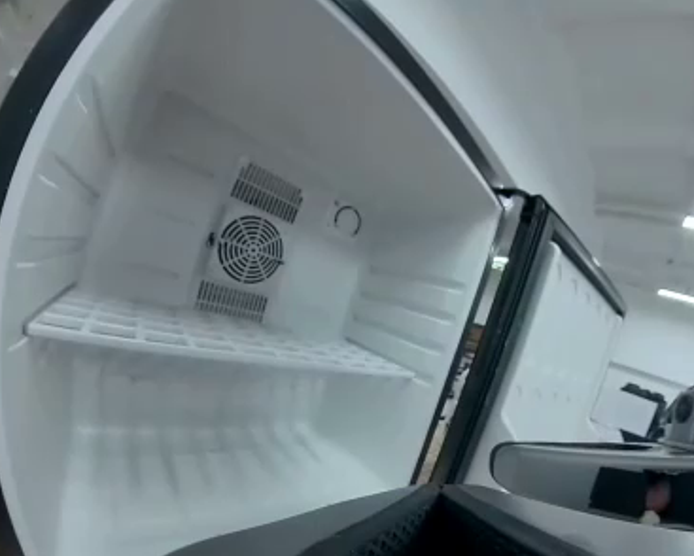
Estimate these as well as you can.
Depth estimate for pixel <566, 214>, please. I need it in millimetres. 2481
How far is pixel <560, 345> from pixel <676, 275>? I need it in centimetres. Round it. 571
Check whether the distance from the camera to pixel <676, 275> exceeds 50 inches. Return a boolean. true
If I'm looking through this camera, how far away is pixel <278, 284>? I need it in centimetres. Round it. 40
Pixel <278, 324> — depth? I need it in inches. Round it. 16
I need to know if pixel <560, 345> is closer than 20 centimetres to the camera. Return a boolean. false
